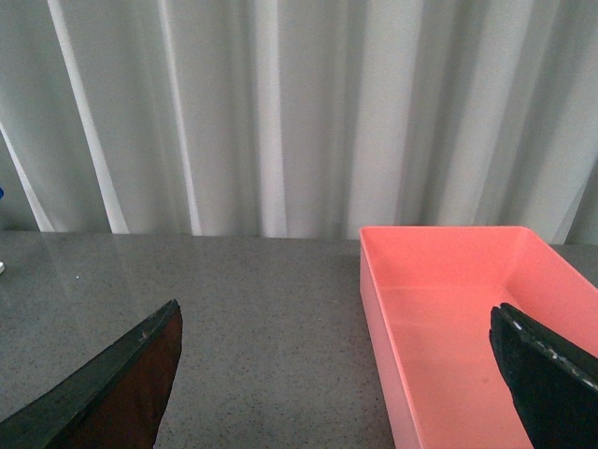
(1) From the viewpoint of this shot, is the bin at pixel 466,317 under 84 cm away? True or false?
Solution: True.
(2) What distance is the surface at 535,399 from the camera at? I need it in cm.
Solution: Roughly 8.2 cm.
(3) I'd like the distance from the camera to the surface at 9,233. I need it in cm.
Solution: 74.1 cm, roughly.
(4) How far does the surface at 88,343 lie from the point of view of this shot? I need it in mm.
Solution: About 478 mm from the camera.
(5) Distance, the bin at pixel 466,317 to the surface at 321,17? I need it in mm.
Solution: Roughly 470 mm in a straight line.
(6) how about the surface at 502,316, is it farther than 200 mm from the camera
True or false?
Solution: False.
